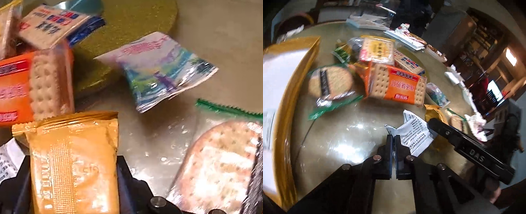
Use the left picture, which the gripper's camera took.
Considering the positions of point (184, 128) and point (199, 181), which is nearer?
point (199, 181)

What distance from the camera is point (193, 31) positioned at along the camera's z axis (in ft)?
0.792

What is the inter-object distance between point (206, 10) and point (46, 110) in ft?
0.827

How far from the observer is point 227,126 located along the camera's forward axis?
0.390 feet

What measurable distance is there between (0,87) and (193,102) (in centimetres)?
16.7

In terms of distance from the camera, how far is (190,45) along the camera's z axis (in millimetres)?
228

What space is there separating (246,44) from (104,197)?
0.225m

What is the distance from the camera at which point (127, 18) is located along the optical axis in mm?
257

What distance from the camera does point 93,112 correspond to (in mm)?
122

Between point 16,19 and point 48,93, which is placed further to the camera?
point 16,19

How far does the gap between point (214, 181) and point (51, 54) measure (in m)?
0.136

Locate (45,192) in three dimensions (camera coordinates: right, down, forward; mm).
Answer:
(-40, 42, 91)

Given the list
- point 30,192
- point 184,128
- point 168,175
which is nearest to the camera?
point 30,192

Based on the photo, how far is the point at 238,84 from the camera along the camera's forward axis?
0.614 feet

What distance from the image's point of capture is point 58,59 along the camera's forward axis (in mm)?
145

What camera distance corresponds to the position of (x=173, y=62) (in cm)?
16.3

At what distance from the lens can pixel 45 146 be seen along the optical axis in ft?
0.332

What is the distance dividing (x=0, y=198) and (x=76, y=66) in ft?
0.551

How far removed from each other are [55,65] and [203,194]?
12.8cm

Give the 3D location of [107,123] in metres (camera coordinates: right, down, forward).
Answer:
(-0.014, 0.009, 0.122)

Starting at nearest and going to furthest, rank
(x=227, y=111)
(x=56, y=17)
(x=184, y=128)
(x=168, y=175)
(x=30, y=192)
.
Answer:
(x=30, y=192)
(x=227, y=111)
(x=168, y=175)
(x=184, y=128)
(x=56, y=17)

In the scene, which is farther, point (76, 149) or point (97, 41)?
point (97, 41)

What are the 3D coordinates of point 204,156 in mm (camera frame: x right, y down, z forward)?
(42, 26, 110)
